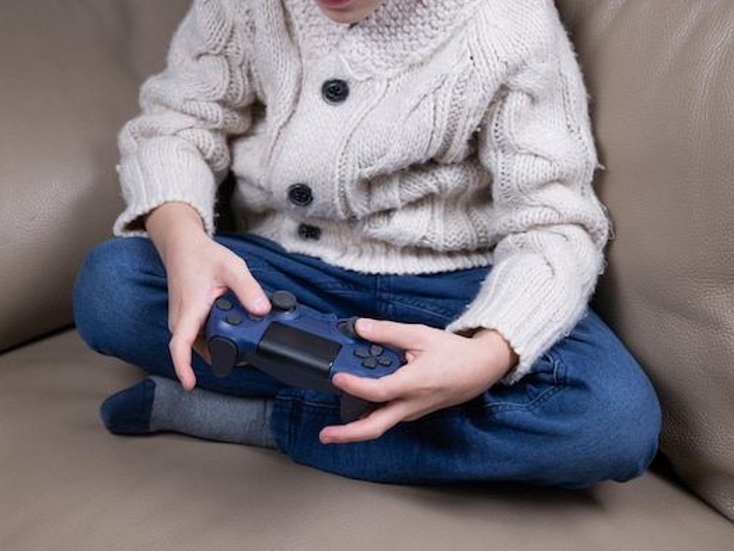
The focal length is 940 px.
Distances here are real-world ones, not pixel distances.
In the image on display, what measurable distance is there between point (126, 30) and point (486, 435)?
567mm

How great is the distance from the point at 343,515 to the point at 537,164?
0.30 m

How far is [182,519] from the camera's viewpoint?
63 cm

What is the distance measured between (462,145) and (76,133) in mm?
365

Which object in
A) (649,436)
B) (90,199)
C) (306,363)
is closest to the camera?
(306,363)

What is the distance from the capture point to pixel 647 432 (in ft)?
2.23

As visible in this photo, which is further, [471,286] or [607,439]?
[471,286]

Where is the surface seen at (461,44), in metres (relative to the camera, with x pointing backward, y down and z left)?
(-0.72, -0.18, -0.07)

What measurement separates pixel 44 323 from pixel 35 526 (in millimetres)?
258

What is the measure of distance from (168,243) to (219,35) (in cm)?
20

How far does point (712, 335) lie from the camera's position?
0.69m

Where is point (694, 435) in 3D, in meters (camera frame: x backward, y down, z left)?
(-0.71, 0.12, -0.25)

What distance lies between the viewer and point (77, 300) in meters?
0.78

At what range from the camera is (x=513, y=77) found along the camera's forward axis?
2.37 ft

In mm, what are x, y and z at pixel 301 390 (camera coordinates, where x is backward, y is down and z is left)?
(-727, 89, 50)

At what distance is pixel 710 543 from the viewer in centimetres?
67

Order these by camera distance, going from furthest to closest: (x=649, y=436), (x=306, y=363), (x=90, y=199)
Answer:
(x=90, y=199) → (x=649, y=436) → (x=306, y=363)

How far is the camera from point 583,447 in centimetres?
66

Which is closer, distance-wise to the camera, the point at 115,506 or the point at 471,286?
the point at 115,506

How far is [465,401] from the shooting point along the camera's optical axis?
676 millimetres

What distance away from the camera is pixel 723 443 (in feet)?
2.28

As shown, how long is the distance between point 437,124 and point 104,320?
31 centimetres

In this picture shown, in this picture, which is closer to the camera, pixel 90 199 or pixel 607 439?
pixel 607 439
